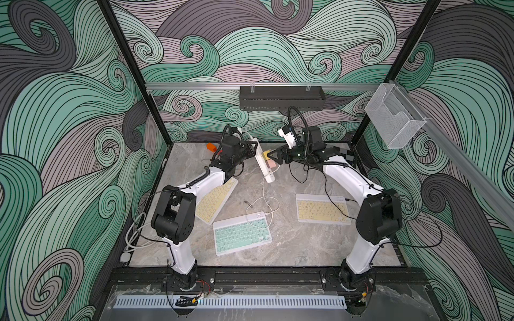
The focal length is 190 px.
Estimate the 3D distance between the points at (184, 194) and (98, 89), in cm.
55.8
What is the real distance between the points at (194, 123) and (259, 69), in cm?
49.5
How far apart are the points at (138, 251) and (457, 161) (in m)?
1.216
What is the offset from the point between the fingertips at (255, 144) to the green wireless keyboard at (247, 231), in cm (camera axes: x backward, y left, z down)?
2.5, 3.5, 39.8
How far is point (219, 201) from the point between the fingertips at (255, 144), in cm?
32.2
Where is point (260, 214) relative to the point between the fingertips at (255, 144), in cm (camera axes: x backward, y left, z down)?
-2.5, -2.5, 33.3
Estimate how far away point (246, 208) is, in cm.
94.2
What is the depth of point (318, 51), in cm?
86.9
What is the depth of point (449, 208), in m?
0.676
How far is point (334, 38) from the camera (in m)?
0.829
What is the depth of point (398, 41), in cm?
83.0
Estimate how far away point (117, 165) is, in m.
0.805
